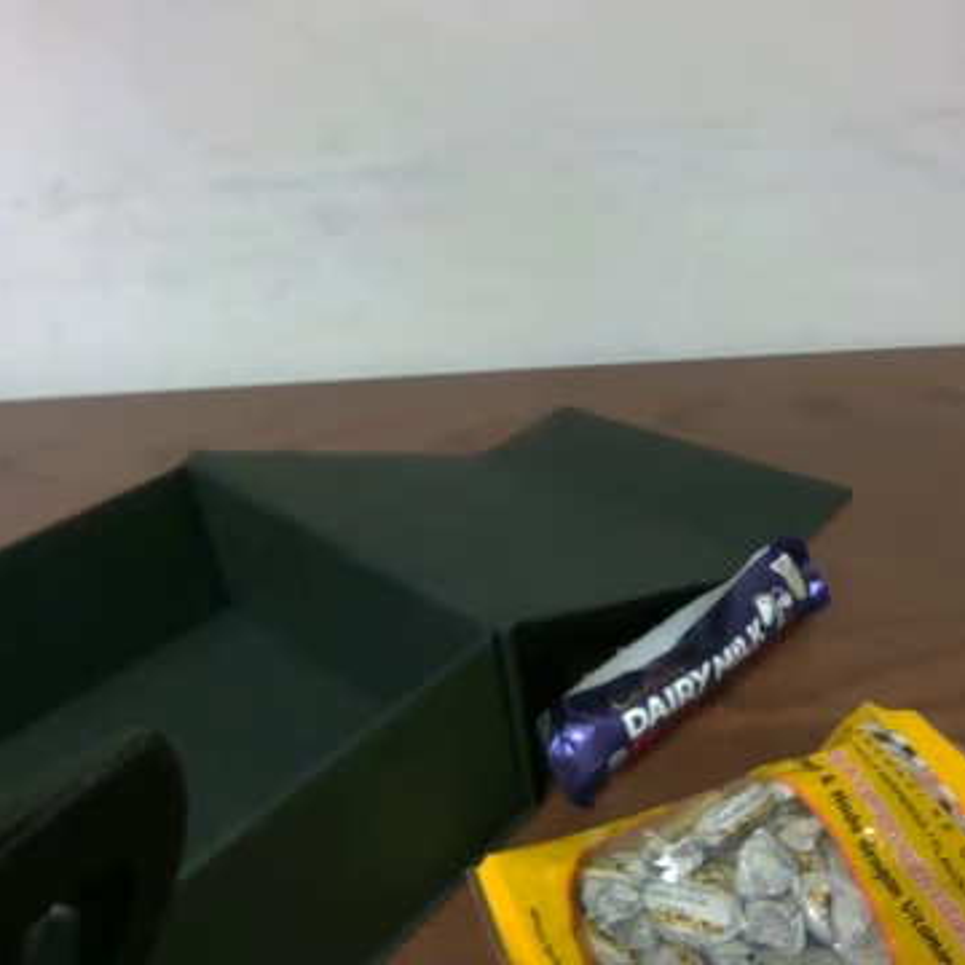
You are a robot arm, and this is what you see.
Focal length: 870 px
Question: depth of the blue packet near (609,719)
(in m) Just the number.
Answer: 0.297

